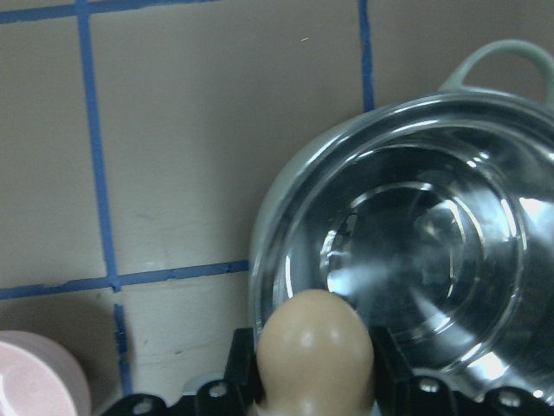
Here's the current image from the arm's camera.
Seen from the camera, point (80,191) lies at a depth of 33.9 cm.
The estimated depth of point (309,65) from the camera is 33.8 cm.
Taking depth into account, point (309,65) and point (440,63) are 11.2 cm apart.
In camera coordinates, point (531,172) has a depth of 24.6 cm.
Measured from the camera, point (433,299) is 32.1 cm away.
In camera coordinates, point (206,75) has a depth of 33.6 cm.
